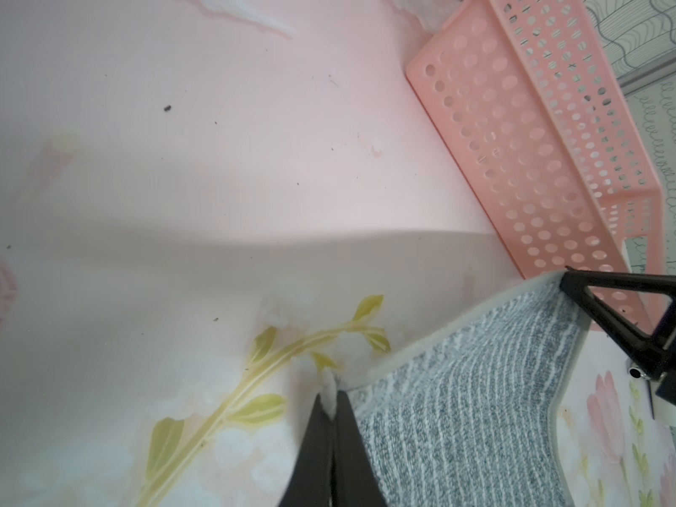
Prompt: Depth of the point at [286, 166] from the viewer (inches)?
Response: 7.1 in

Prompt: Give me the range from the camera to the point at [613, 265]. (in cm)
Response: 24.9 cm

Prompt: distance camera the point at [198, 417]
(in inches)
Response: 5.3 in

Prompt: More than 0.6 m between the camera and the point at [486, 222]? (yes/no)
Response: No

